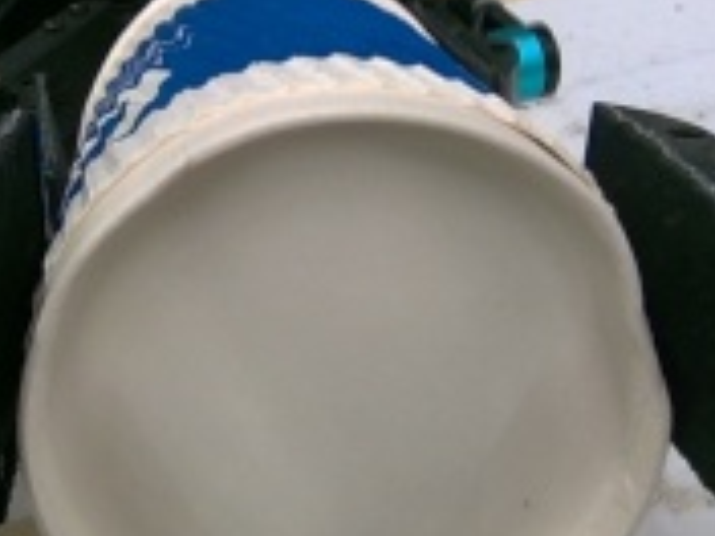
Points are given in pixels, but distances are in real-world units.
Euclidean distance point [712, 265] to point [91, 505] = 6.2 cm
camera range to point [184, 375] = 7.8 cm
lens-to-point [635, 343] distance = 8.4 cm
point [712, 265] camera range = 8.4 cm
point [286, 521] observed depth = 8.5 cm
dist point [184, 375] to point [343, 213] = 2.1 cm
